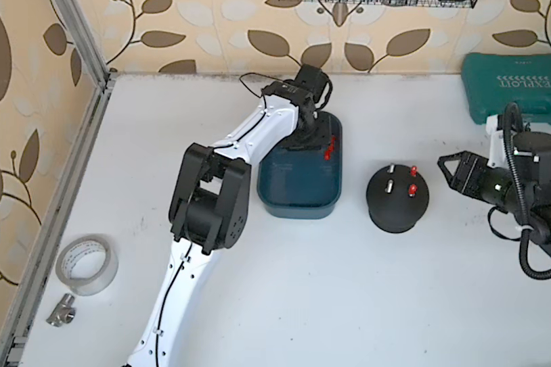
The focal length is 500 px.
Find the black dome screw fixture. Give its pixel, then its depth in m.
(386, 219), 0.940 m
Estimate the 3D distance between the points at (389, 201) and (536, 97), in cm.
46.0
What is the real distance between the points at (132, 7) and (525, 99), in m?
0.907
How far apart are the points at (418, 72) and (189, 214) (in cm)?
75.2
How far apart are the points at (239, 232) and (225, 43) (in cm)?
61.3
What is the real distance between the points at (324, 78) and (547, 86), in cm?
55.9
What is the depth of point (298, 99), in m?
0.810
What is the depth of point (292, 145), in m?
0.993
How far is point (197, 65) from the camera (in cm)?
124.6
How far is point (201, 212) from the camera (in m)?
0.666
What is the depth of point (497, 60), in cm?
119.5
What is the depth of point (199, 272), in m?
0.662
